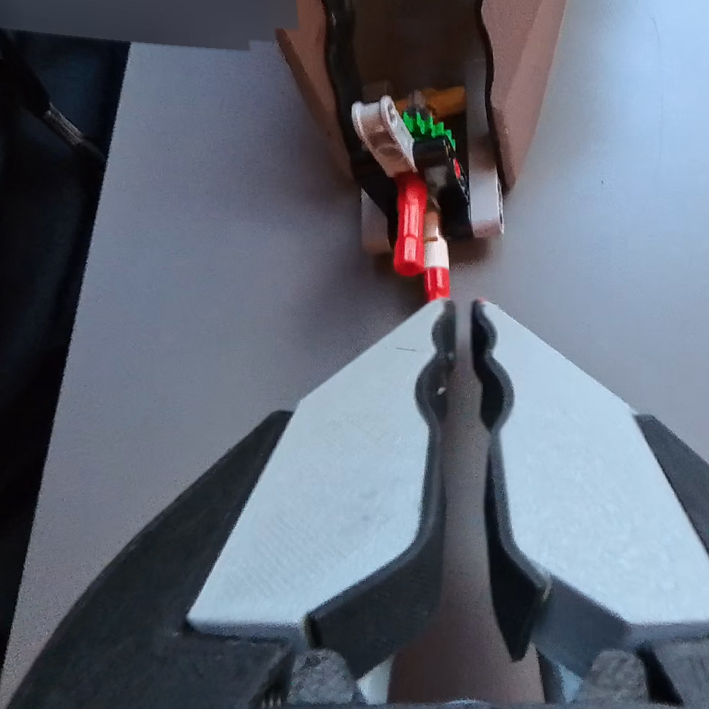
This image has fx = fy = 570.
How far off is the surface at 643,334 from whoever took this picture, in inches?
roughly 5.4 inches
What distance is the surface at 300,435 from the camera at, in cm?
roughly 9.4 centimeters
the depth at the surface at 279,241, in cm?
roughly 18.6 centimeters
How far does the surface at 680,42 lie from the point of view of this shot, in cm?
roughly 14.7 centimeters
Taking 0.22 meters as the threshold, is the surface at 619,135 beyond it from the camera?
no
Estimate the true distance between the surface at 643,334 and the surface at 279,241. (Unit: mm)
roughly 112 millimeters
